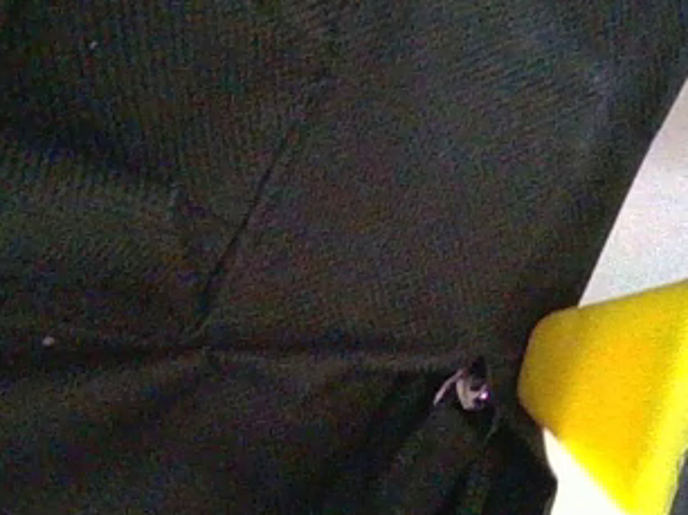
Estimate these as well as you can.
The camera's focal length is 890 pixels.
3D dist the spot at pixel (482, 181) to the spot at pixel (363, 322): 3 centimeters
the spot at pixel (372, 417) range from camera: 14 centimeters
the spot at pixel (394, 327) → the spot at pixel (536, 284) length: 3 centimeters
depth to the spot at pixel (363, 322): 13 centimeters
